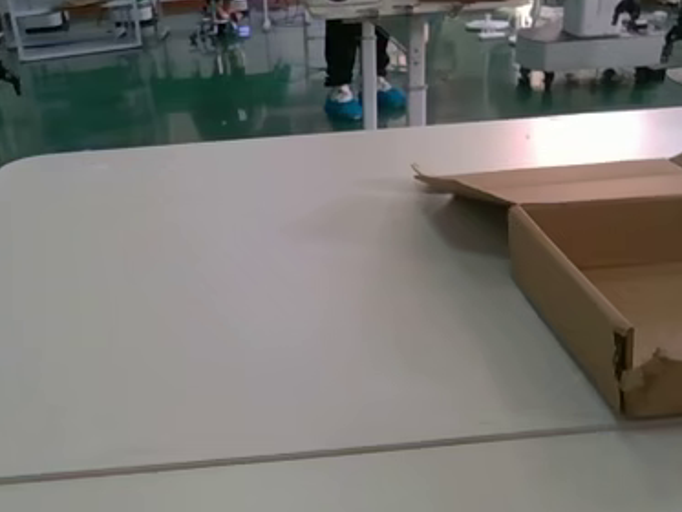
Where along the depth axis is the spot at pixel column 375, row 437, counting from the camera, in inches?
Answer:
Around 14.4 in
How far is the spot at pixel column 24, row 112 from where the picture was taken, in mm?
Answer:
Around 3908 mm
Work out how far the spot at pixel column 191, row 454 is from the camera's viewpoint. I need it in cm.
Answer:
Around 35.8 cm
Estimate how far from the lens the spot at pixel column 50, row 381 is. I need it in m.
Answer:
Around 0.421 m
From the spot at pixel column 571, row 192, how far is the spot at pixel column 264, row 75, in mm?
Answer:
Around 4123 mm
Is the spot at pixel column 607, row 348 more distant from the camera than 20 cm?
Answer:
Yes
